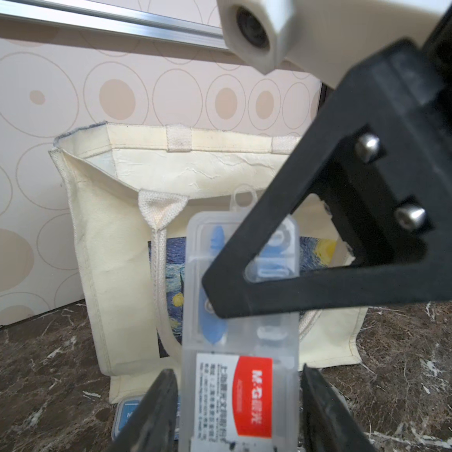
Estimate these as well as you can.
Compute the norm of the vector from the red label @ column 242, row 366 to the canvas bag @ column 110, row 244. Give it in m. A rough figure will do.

0.20 m

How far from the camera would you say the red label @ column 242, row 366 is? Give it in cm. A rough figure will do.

9 cm

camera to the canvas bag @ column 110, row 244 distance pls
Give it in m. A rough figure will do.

0.25 m

